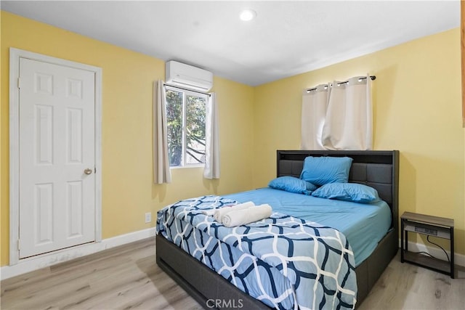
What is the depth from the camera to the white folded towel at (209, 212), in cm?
189.6
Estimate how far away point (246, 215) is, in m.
1.650
